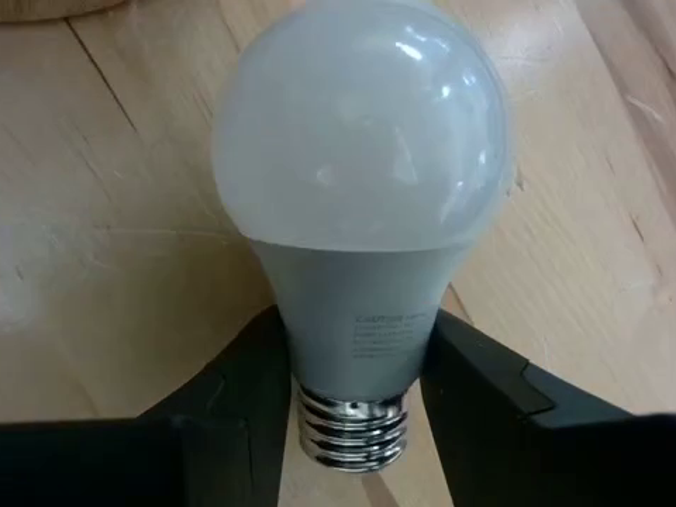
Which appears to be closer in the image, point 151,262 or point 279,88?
point 279,88

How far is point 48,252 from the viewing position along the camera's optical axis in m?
0.090

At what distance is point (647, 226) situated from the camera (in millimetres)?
140

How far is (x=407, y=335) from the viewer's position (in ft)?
0.268

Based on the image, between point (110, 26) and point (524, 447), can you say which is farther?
point (110, 26)

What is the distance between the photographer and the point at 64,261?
9.1cm

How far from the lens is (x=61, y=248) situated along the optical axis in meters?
0.091

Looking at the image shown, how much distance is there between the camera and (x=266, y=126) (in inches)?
2.67

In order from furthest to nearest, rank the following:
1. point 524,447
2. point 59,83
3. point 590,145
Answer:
1. point 590,145
2. point 59,83
3. point 524,447

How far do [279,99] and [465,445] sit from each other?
0.218 feet

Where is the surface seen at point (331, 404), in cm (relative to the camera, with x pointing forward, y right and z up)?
(8.7, -0.1, -2.8)

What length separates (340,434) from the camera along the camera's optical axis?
88 millimetres

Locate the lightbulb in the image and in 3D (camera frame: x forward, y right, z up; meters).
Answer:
(361, 134), at (0.066, 0.003, 0.017)

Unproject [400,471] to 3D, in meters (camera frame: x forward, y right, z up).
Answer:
(0.112, 0.015, -0.053)

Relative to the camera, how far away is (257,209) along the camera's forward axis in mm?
71

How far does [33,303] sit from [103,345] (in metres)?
0.016

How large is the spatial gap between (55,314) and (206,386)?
4.3 centimetres

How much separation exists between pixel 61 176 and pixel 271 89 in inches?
2.07
